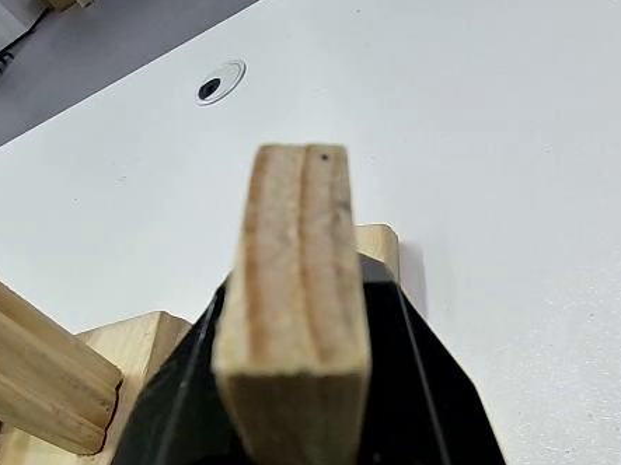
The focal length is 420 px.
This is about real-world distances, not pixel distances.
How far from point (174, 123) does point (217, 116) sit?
0.062 metres

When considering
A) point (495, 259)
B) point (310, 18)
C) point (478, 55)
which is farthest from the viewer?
point (310, 18)

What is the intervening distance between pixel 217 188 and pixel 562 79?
0.231 metres

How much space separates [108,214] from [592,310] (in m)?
0.373

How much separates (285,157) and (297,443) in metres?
0.045

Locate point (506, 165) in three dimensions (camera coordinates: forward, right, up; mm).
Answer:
(219, 99, 33)

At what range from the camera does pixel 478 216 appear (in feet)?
0.690

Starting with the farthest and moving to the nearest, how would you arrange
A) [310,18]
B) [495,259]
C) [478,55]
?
1. [310,18]
2. [478,55]
3. [495,259]

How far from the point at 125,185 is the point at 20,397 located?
275 mm

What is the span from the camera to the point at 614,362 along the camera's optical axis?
15.6 centimetres

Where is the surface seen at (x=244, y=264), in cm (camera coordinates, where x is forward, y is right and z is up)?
(6.0, -0.9, -0.4)

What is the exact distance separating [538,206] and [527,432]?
0.099 metres

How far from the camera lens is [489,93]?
0.251m

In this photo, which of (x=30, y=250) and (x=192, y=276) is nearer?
(x=192, y=276)

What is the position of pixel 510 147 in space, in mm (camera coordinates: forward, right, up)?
(224, 103, 44)

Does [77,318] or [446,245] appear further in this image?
[77,318]

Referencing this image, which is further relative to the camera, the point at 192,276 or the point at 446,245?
the point at 192,276

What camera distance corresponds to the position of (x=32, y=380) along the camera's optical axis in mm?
165

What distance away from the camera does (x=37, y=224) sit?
45.2 cm

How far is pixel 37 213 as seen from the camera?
468 mm

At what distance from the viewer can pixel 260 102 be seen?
14.36 inches

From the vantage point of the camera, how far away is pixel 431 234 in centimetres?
21.7

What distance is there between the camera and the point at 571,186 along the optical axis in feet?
0.651
